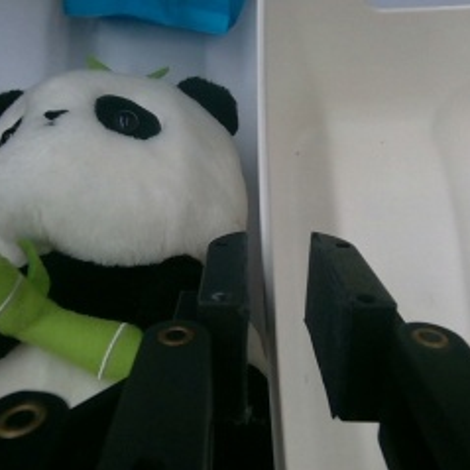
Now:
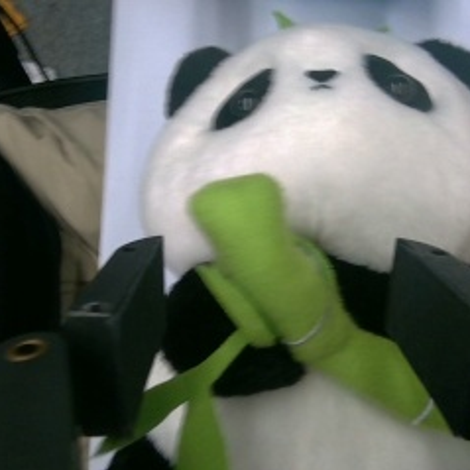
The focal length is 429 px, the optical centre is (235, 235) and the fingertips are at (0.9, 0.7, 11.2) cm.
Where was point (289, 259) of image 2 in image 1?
out of view
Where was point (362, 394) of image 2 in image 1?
[61, 357]
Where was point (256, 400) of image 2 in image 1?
out of view
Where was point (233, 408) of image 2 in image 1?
out of view
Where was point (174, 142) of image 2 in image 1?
out of view
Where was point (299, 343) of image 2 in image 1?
out of view
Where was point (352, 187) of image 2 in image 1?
[58, 200]
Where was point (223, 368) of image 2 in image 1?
out of view
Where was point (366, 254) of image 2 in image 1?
[86, 252]
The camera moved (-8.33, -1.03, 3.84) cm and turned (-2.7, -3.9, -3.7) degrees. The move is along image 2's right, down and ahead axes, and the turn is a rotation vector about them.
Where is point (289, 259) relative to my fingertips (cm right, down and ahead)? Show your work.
Match in image 1: out of view, so can't triangulate
Depth ≈ 9.2 cm
Right of the camera = (x - centre x) × depth / focal length = (289 - 235) × 9.2 / 429 = 1.2 cm
Down from the camera = (y - centre y) × depth / focal length = (259 - 235) × 9.2 / 429 = 0.5 cm
From the fingertips = (right, down, depth) - fingertips = (1.2, 0.5, 9.2) - (0.9, 0.7, 11.2) = (0.3, -0.2, -2.0) cm
Between the fingers? yes
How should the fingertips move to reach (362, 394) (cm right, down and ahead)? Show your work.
Match in image 1: (61, 357)
Lens distortion: small
Corrected for the turn = (61, 357) rotated by (2.7, 3.9, 3.7) degrees = (89, 323)
Disparity in x = 89 - 362 = -273 px
Pixels from centre = 89 - 235 = -146 px
Depth = (focal length × move right - pixels from centre × move ahead) / disparity = (429 × (-8.33) - (-146) × 3.84) / (-273) = (-3573.57 - (-560.64)) / (-273) = -3012.93 / (-273) = 11.0 cm
Right of the camera = (x - centre x) × depth / focal length = (362 - 235) × 11.0 / 429 = 3.3 cm
Down from the camera = (y - centre y) × depth / focal length = (394 - 235) × 11.0 / 429 = 4.1 cm
From the fingertips = (right, down, depth) - fingertips = (3.3, 4.1, 11.0) - (0.9, 0.7, 11.2) = (2.4, 3.4, -0.2) cm
Between the fingers? no
